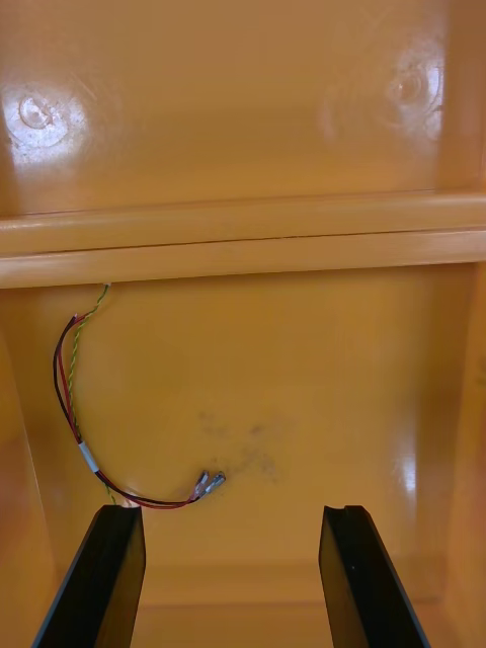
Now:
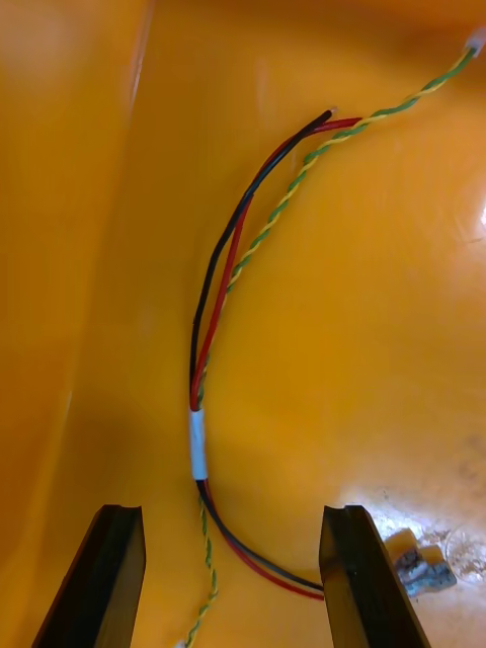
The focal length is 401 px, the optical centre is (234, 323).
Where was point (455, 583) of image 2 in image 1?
[229, 480]
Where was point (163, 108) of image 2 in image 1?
[15, 336]
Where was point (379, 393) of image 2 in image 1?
[150, 409]
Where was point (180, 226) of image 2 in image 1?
[41, 374]
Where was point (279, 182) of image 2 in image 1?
[69, 346]
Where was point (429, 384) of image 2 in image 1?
[169, 398]
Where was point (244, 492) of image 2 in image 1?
[119, 471]
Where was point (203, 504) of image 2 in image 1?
[103, 482]
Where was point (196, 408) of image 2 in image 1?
[80, 441]
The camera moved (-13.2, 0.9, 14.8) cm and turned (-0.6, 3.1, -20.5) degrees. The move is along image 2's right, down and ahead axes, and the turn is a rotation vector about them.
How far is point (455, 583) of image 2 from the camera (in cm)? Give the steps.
Same point in image 1: (229, 480)
Lens distortion: small
With the camera's turn undone = (229, 480) rotated by (0.6, -3.1, 20.5) degrees = (154, 461)
Parallax in x = 154 − 455 = -301 px
Pixels from centre = 154 − 234 = -80 px
Depth = (focal length × move right − pixels from centre × move ahead) ÷ parallax = (401 × (-13.2) − (-80) × 14.8) ÷ (-301) = (-5293.2 − (-1184)) ÷ (-301) = -4109.2 ÷ (-301) = 13.7 cm
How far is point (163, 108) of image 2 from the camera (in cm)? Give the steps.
Same point in image 1: (15, 336)
Lens distortion: small
With the camera's turn undone = (15, 336) rotated by (0.6, -3.1, 20.5) degrees = (-3, 248)
Parallax in x = -3 − 163 = -166 px
Pixels from centre = -3 − 234 = -237 px
Depth = (focal length × move right − pixels from centre × move ahead) ÷ parallax = (401 × (-13.2) − (-237) × 14.8) ÷ (-166) = (-5293.2 − (-3507.6)) ÷ (-166) = -1785.6 ÷ (-166) = 10.8 cm
